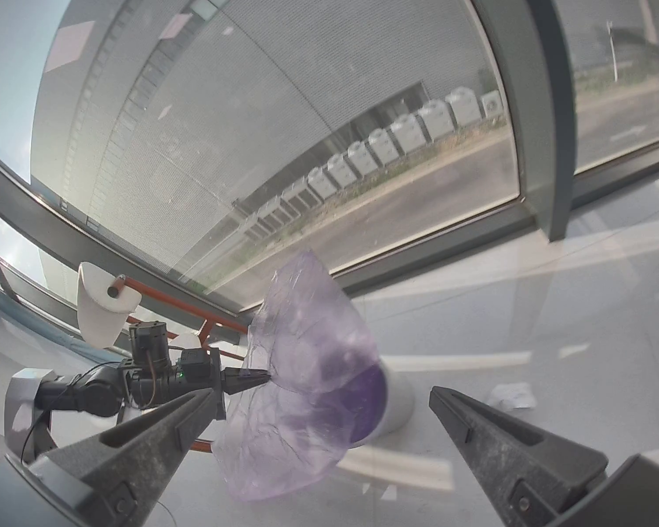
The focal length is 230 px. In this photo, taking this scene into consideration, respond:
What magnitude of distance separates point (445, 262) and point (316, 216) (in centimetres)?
43.5

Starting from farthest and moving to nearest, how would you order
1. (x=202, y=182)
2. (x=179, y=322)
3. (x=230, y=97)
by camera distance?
(x=179, y=322) > (x=202, y=182) > (x=230, y=97)

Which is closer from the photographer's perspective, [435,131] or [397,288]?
[435,131]

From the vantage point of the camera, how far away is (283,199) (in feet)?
2.120

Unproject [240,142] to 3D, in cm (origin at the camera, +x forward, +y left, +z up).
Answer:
(50.0, 21.1, 29.4)

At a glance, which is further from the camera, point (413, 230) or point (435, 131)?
point (413, 230)

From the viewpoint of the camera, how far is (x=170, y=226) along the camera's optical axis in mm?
701

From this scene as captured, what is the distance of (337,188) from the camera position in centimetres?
61.8

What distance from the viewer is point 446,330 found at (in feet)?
1.921

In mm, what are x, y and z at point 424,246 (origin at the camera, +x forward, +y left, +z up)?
(715, -308, 57)

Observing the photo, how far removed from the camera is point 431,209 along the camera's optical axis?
659 millimetres

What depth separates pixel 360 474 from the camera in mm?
487

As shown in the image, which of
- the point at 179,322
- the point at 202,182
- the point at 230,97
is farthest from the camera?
the point at 179,322

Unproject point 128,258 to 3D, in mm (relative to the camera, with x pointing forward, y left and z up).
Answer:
(804, 886, 38)

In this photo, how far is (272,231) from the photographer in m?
0.746

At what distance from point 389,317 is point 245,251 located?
1.834 ft

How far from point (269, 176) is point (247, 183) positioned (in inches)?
2.59

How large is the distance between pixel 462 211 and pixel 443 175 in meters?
0.155

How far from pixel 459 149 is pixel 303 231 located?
514 mm

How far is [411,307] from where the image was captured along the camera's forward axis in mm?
689

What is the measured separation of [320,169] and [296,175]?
6.5 cm

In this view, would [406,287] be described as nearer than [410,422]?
No

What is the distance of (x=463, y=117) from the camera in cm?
44.1
